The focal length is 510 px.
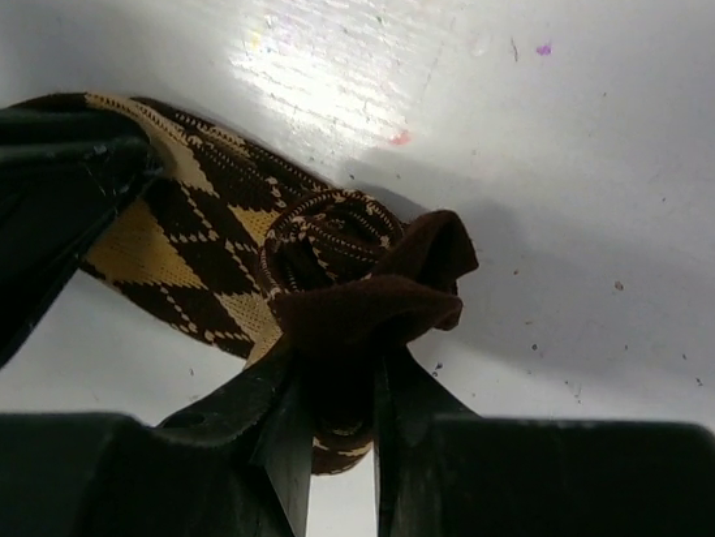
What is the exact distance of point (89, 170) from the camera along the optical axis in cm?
13.0

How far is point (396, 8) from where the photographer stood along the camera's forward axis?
0.124 meters

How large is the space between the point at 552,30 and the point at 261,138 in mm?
84

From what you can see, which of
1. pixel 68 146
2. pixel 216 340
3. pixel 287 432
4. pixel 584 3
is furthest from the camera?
pixel 216 340

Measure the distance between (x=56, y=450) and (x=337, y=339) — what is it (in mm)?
80

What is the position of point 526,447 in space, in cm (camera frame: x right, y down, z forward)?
(1.1, 1.1, 3.2)

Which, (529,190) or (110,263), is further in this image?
(110,263)

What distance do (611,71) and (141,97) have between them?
132 mm

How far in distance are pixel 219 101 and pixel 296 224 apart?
52 mm

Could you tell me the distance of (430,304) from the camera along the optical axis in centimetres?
11.6

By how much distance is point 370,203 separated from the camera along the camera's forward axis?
0.443ft

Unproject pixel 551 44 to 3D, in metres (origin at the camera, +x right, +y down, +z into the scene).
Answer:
(0.045, -0.052, 0.117)

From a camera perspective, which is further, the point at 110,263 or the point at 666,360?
the point at 110,263

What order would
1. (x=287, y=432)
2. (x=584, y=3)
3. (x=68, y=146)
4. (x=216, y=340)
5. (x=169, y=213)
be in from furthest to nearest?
1. (x=216, y=340)
2. (x=169, y=213)
3. (x=68, y=146)
4. (x=584, y=3)
5. (x=287, y=432)

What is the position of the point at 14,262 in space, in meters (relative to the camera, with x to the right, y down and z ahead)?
(-0.087, -0.001, 0.129)

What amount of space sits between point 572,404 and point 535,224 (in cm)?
6.5

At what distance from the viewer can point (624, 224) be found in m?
0.132

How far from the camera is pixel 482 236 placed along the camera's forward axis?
0.146m

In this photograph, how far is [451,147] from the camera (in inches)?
5.36

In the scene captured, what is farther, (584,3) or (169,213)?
(169,213)

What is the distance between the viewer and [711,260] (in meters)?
0.130

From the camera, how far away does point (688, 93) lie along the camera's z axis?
0.114m

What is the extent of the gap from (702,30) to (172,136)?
137 millimetres
